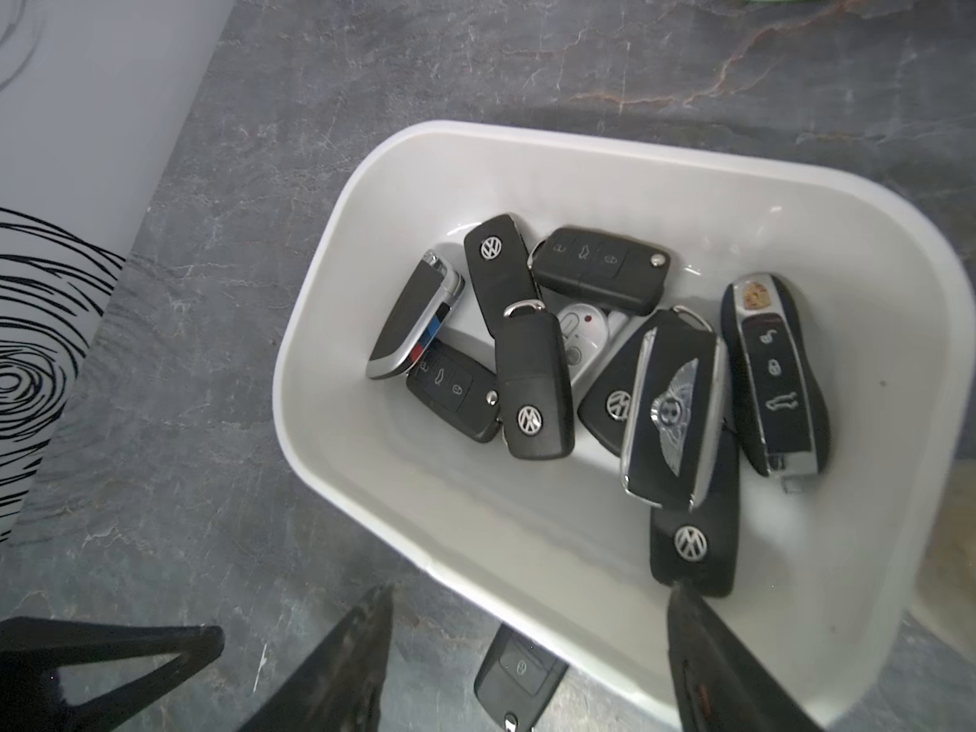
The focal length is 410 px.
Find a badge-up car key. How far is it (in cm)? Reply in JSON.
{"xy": [434, 285], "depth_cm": 22.6}
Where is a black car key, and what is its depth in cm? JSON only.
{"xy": [609, 270], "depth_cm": 19.4}
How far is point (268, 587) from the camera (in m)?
0.262
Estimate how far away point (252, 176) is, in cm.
35.0
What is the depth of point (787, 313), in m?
0.167
